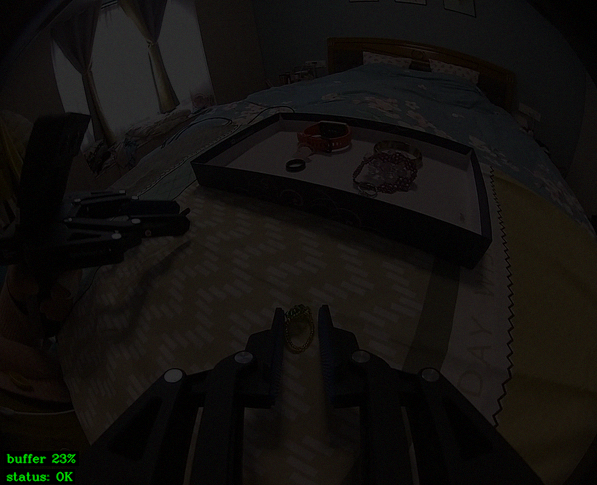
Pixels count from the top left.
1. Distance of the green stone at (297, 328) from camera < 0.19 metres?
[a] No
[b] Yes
b
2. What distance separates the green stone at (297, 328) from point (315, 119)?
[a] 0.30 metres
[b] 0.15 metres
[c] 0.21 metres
a
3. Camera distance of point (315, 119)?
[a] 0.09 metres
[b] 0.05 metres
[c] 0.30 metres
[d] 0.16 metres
c
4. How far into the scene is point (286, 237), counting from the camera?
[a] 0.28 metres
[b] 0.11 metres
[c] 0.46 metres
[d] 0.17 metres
d
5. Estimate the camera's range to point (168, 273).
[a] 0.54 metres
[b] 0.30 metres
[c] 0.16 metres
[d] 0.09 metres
c
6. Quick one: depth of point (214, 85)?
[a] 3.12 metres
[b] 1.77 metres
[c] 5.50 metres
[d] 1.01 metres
b
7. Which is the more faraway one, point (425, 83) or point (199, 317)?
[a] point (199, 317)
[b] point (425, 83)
b
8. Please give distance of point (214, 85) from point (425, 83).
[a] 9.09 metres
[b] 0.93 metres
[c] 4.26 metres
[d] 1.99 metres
d
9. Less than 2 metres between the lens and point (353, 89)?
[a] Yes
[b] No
a
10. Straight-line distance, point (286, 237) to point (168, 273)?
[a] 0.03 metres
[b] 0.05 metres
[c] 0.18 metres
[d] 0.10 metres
d
